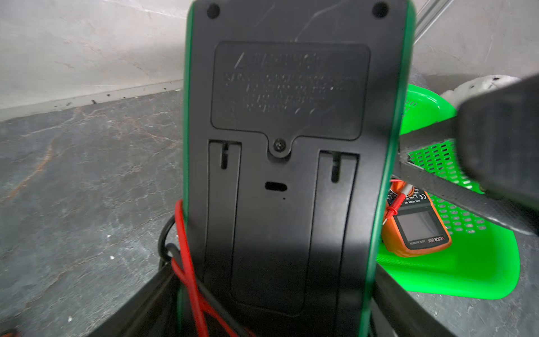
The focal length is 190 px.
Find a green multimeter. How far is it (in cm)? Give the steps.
Position in the image: (296, 69)
Endpoints: (183, 163), (392, 169)
Size in pixels = √((392 - 183)² + (169 - 163)²) = 209 px
True size ≈ 8.0 cm
Distance = focal length × true size / size in pixels = 190 × 8.0 / 209 = 7.3 cm
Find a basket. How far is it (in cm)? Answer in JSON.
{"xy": [476, 269], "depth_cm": 22.3}
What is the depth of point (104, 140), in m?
0.27
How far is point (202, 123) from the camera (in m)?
0.08
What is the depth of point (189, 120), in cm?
7.7
